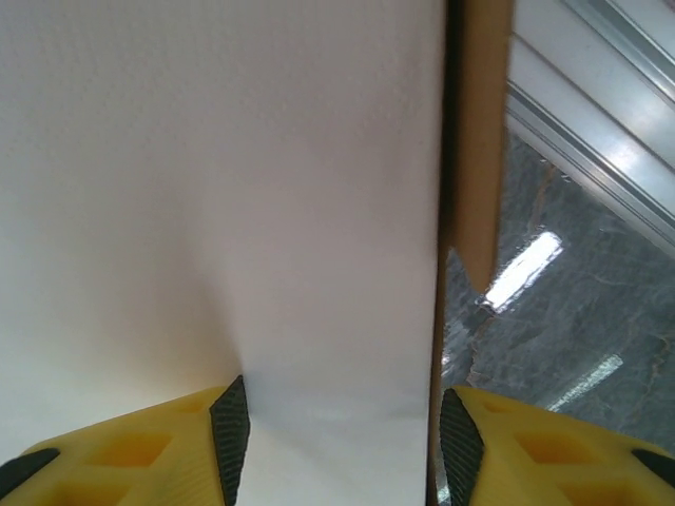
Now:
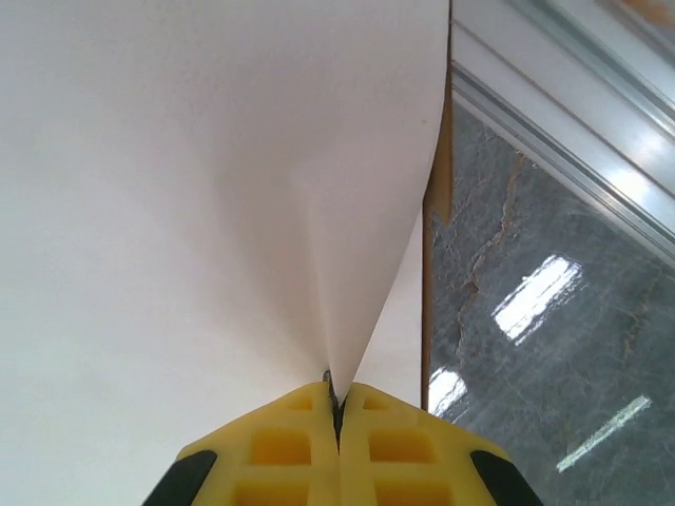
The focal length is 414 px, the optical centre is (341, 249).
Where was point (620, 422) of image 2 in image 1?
hidden
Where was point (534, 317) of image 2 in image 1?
[555, 342]
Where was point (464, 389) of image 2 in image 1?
hidden
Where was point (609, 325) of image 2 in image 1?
[637, 349]
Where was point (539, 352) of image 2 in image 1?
[558, 377]
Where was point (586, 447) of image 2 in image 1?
hidden
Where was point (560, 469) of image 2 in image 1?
hidden
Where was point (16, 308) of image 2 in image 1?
out of view
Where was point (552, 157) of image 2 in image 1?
[587, 167]
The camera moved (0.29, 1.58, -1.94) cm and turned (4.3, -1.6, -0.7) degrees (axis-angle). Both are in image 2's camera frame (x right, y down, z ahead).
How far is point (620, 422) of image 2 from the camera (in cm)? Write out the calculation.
Match in image 1: hidden, so can't triangulate
Estimated depth ~ 15.8 cm
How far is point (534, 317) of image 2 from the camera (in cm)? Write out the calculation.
Match in image 1: (555, 342)
Lens distortion: small
Without the rotation = (555, 342) rotated by (-4.3, 1.6, 0.7) degrees = (573, 380)
Shift in y = 380 - 317 = 63 px
Pixels from centre = 380 - 249 = 131 px
Depth = (focal length * move down - pixels from centre * move ahead) / shift = (414 * 1.58 - 131 * (-1.94)) / 63 = (654.12 - (-254.14)) / 63 = 908.26 / 63 = 14.4 cm
